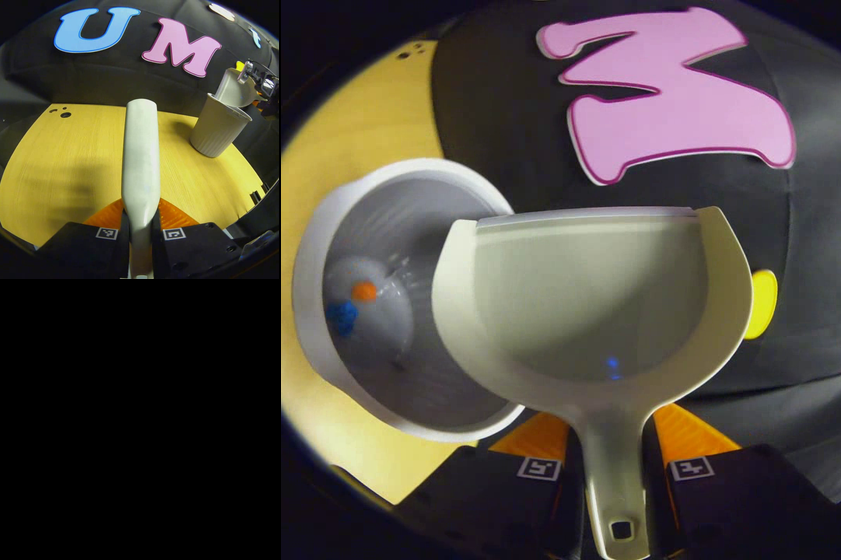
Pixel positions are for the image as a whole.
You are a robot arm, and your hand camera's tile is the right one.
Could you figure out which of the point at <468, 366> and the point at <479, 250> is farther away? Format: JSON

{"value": "point at <479, 250>"}

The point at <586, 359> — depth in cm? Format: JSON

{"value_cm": 15.7}

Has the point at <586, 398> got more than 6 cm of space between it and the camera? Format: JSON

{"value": true}

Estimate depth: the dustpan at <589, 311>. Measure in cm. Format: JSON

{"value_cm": 16.7}

